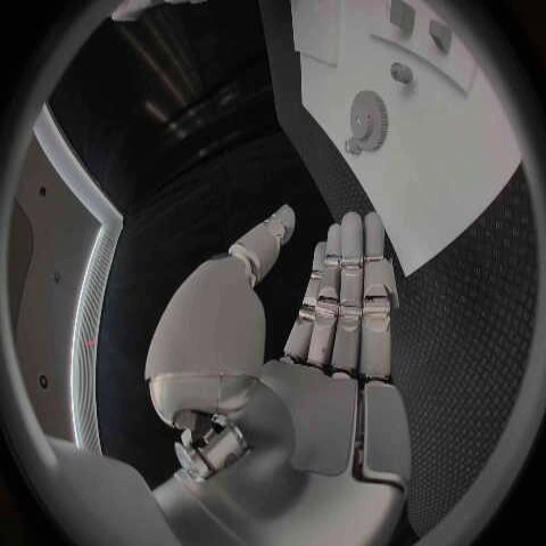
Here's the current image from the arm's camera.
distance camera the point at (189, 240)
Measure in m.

0.682 metres

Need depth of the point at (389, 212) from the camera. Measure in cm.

14.7 centimetres

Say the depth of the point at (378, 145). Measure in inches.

4.8 inches

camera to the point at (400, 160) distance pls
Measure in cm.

10.6 centimetres

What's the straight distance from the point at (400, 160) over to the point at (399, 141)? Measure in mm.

15 millimetres

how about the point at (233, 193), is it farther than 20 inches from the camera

yes

